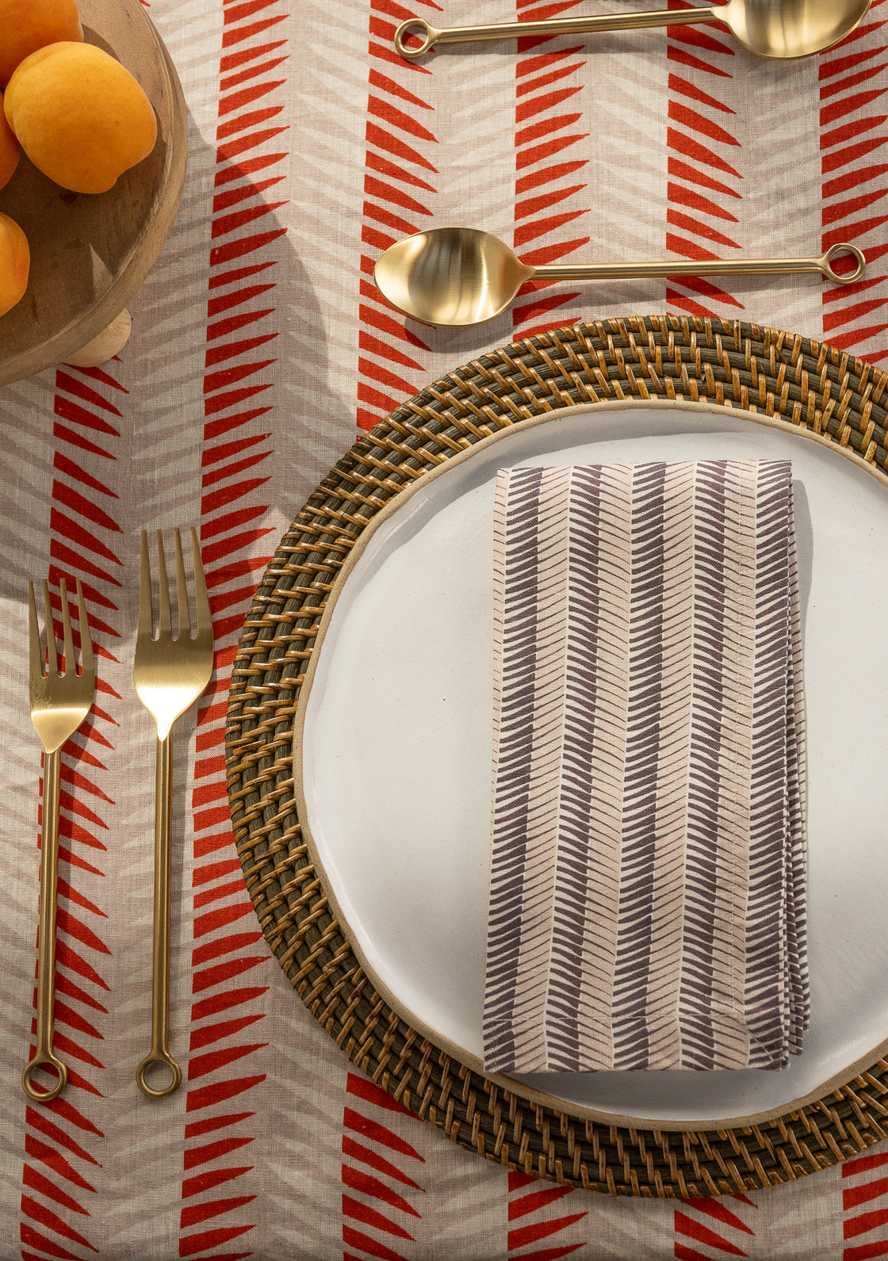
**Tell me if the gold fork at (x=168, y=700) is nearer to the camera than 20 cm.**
No.

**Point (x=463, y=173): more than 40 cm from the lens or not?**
Yes.

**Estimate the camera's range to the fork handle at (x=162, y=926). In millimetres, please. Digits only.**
565

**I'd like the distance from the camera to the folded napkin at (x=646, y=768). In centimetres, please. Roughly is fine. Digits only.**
52

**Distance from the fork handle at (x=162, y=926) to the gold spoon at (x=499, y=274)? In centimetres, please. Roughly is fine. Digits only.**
28

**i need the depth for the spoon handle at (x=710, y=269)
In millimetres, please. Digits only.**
580

